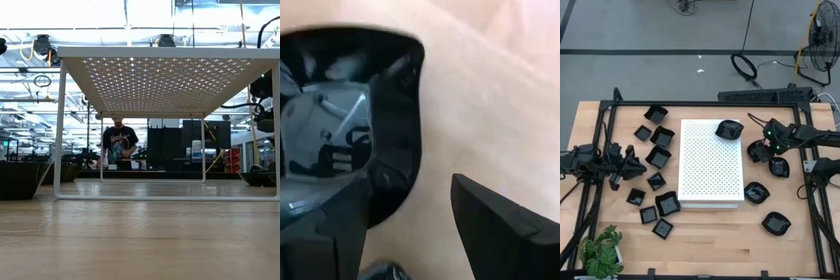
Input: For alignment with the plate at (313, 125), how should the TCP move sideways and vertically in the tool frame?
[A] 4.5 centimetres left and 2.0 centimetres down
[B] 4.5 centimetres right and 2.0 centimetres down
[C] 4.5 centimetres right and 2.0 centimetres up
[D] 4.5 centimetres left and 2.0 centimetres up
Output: D
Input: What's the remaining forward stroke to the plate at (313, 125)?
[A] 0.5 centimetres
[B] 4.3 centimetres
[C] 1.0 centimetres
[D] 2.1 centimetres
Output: D
